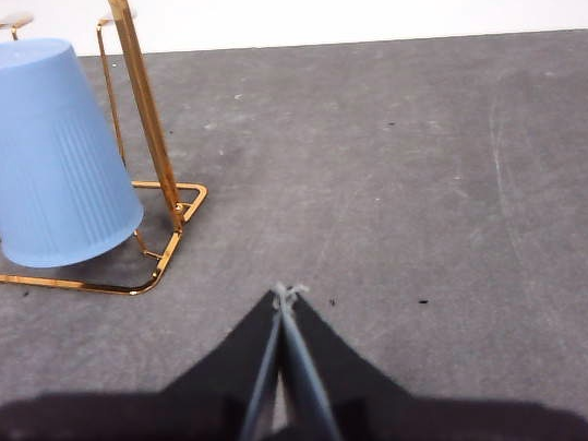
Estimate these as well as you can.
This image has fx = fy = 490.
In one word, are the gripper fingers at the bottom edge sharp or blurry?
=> blurry
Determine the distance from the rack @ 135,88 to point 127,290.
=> 12.4cm
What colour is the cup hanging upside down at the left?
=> light blue
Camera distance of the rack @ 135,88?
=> 29.0cm
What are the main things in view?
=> a cup, a metal rack, a grey surface and gripper fingers
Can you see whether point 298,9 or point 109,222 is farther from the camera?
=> point 298,9
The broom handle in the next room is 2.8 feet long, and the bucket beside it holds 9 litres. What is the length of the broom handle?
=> 2.8 feet
